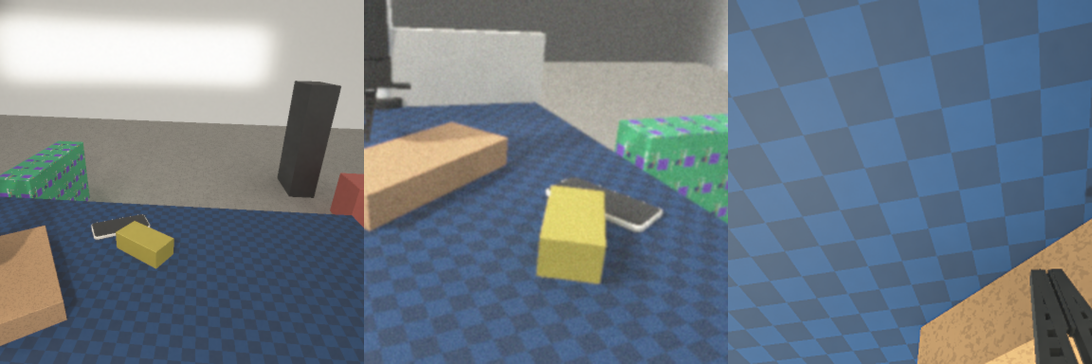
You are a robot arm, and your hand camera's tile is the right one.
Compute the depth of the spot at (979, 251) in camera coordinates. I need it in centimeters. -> Somewhere near 15.4 centimeters.
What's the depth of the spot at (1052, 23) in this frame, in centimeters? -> Close to 9.3 centimeters.
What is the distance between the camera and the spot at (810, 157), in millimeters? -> It's about 137 millimeters away.
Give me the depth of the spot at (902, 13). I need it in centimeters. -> It's 10.0 centimeters away.
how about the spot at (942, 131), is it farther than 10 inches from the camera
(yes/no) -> No.
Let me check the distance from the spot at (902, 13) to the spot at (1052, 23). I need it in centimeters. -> Roughly 5.6 centimeters.
